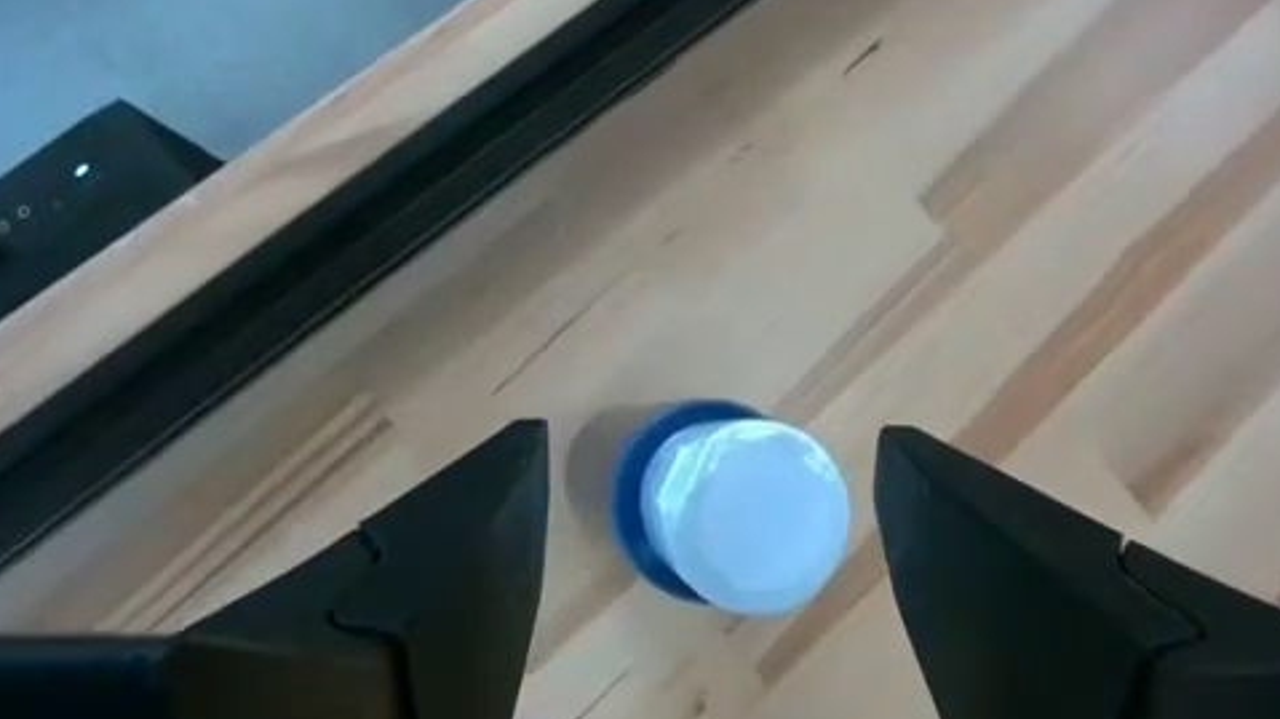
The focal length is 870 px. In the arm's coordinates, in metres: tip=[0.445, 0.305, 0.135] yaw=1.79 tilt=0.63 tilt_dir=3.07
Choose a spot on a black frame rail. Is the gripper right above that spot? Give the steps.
Black frame rail: at (447, 188)
Spot straight below the gripper: (699, 483)
Error right in the image ≈ -0.039 m
Error up in the image ≈ 0.074 m
Image right, in the arm's axes = (cos(yaw), sin(yaw)) = (cos(1.79), sin(1.79)) = (-0.217, 0.976)
Image up, in the arm's axes = (-sin(yaw), cos(yaw)) = (-0.976, -0.217)
Move = error right × image right + error up × image up = -0.039 × (-0.217, 0.976) + 0.074 × (-0.976, -0.217) = (-0.064, -0.054) m
New position = tip + move = (0.445, 0.305) + (-0.064, -0.054) = (0.381, 0.251) m
Distance to move = √((-0.064)² + (-0.054)²) = 0.084 m
Lined up (within 0.02 m)? 0.084 ≥ 0.02, so no
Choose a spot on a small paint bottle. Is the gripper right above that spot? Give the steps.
Small paint bottle: at (744, 517)
Spot straight below the gripper: (699, 483)
Error right in the image ≈ 0.006 m
Error up in the image ≈ -0.003 m
Image right, in the arm's axes = (cos(yaw), sin(yaw)) = (cos(1.79), sin(1.79)) = (-0.217, 0.976)
Image up, in the arm's axes = (-sin(yaw), cos(yaw)) = (-0.976, -0.217)
Move = error right × image right + error up × image up = 0.006 × (-0.217, 0.976) + (-0.003) × (-0.976, -0.217) = (0.002, 0.007) m
New position = tip + move = (0.445, 0.305) + (0.002, 0.007) = (0.447, 0.312) m
Distance to move = √(0.002² + 0.007²) = 0.007 m
Lined up (within 0.02 m)? 0.007 < 0.02, so yes
